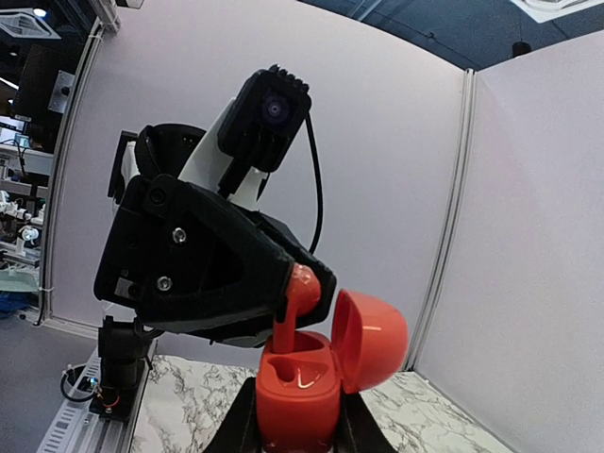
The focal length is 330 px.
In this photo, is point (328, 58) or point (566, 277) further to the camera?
point (328, 58)

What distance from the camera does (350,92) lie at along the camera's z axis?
77.5 centimetres

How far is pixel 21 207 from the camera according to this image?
2.936 feet

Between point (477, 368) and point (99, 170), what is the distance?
1012mm

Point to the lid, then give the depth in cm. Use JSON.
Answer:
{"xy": [370, 338], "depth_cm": 6.7}

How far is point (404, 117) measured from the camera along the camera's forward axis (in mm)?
826

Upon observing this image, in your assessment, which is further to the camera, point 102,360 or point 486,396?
point 486,396

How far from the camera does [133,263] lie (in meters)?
0.142

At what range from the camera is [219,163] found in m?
0.172

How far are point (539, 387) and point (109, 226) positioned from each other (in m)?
1.002

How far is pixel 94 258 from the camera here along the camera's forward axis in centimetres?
65.1

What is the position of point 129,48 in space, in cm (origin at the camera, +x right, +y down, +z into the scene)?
(-38.4, -41.2, 61.8)

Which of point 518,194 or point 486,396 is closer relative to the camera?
point 486,396

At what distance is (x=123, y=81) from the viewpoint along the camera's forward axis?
62.6 cm

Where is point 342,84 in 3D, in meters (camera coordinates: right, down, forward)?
(0.122, -0.355, 0.767)

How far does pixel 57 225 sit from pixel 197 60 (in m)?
0.502

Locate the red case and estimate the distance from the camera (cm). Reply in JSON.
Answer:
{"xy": [297, 389], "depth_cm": 6.6}

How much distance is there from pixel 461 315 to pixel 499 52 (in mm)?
3181

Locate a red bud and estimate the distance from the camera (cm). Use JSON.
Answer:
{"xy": [300, 300], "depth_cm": 9.1}

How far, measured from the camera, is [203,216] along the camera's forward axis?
12.4cm
